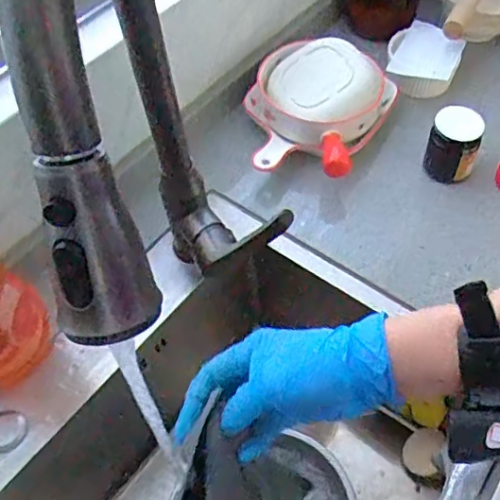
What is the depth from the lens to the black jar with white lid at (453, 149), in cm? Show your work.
Edge pixels: (464, 106), (442, 183)
Real size across the line of sight ≈ 9.5 cm
Size in pixels = √((464 − 442)² + (183 − 106)²) = 80 px
Focal length ≈ 580 px
Depth = focal length × real size / size in pixels = 580 × 9.5 / 80 = 68.9 cm
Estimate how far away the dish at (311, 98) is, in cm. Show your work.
Edge pixels: (242, 100), (396, 100)
Real size across the line of sight ≈ 18.6 cm
Size in pixels = 396 − 242 = 154 px
Depth = focal length × real size / size in pixels = 580 × 18.6 / 154 = 70.1 cm
